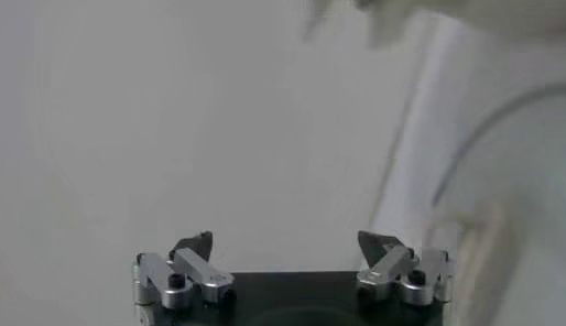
> what's the real distance the spot at (62, 292) to the spot at (51, 301)
Measure in centimetres. A rough figure will do. Return JSON.
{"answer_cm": 3}
> In terms of distance from the camera, does the spot at (62, 292) exceed the spot at (395, 165)? Return JSON.
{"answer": true}
> For the log: distance between the spot at (395, 165) and the spot at (307, 171) (centimetres)? A rough figure will do. Return JSON.
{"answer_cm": 15}
